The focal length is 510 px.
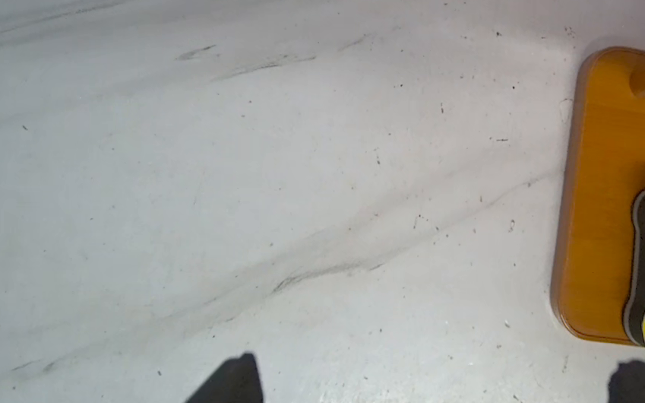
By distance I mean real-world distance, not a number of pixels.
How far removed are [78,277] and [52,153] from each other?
0.170 feet

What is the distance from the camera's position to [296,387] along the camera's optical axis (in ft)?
0.86

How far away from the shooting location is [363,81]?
245 mm

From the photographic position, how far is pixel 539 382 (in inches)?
10.00

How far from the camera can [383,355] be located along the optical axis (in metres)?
0.26

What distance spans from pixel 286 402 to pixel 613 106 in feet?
0.67

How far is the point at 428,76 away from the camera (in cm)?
24.3

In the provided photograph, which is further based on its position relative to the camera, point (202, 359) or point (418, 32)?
point (202, 359)

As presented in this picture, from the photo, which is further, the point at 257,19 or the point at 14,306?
the point at 14,306

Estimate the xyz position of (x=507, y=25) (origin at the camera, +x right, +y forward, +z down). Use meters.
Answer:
(0.093, 0.237, -0.082)

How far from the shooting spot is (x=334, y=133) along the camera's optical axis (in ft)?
0.82

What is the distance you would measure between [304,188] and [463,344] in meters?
0.10

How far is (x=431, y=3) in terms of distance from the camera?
23.9 cm

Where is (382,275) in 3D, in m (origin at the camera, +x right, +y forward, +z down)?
(0.030, 0.254, 0.032)

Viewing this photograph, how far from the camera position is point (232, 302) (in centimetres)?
26.1

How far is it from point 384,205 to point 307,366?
0.251ft

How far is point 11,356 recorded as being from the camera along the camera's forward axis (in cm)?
26.9

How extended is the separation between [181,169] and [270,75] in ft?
0.18

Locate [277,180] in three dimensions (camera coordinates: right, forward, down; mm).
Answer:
(-19, 254, -11)

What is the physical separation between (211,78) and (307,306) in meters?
0.11
